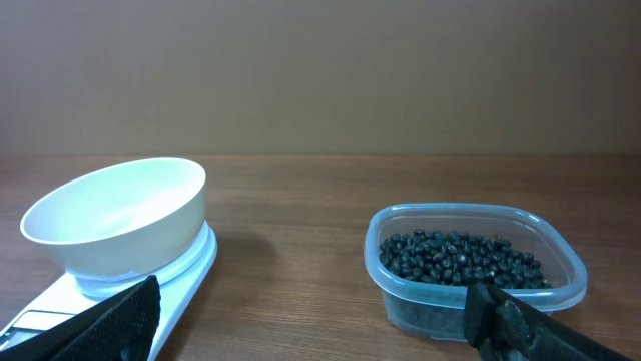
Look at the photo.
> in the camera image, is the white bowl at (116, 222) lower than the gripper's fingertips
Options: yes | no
no
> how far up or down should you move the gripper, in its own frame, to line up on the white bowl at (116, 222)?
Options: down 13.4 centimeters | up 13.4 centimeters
down 13.4 centimeters
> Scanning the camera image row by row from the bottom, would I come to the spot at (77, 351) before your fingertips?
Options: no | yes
yes
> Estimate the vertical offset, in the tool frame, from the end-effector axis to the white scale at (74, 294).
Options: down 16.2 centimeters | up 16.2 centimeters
down 16.2 centimeters
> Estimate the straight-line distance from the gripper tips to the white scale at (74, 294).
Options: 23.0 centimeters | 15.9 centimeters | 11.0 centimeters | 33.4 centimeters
33.4 centimeters
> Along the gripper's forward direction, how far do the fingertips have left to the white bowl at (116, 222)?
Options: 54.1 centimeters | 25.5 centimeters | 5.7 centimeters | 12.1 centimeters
25.5 centimeters
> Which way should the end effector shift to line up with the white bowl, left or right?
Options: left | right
left
